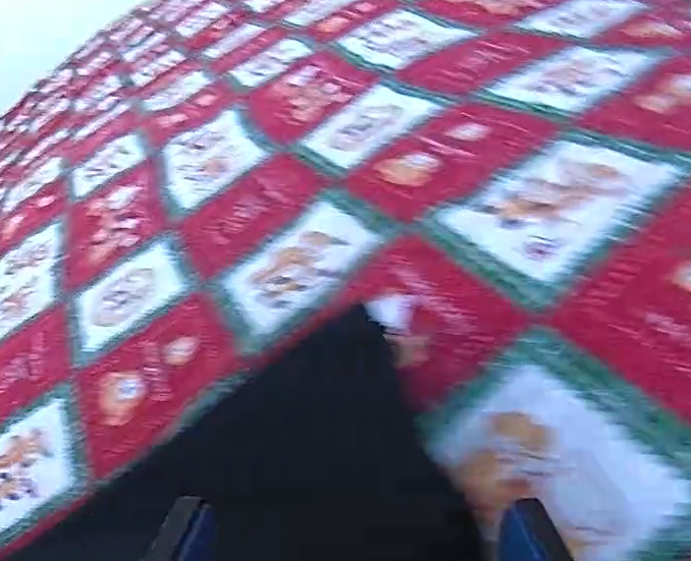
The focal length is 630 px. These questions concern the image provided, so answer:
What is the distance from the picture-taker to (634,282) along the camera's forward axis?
0.181m

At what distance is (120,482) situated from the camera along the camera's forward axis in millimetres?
236

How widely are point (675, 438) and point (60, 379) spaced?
0.332m

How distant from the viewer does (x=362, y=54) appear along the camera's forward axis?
1.704ft

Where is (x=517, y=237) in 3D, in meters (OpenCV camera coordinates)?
(0.066, -0.017, 0.235)

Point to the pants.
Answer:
[287, 513]

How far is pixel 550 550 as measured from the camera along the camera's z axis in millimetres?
90

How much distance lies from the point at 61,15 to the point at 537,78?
221.7cm

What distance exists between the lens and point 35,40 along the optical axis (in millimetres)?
2011

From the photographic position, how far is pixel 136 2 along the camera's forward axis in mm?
2113

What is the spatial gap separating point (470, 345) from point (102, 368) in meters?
0.227

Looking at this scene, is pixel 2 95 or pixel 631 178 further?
pixel 2 95

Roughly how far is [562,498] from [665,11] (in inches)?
15.24

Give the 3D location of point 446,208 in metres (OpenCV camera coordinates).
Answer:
(0.045, -0.033, 0.279)

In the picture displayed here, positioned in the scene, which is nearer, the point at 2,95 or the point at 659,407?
the point at 659,407

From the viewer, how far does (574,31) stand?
0.399 meters

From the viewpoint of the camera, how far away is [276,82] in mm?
555

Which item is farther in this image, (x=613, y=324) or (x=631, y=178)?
(x=631, y=178)
